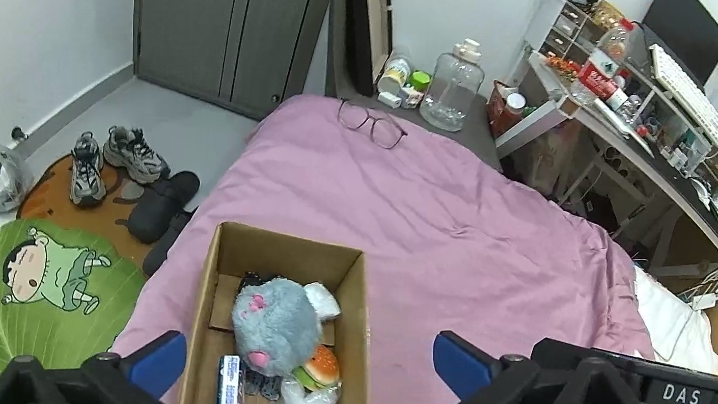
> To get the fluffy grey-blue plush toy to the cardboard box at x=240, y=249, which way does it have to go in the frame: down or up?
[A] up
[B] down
A
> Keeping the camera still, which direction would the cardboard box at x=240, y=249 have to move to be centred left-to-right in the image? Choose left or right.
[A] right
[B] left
A
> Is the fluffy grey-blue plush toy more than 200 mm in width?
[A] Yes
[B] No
B
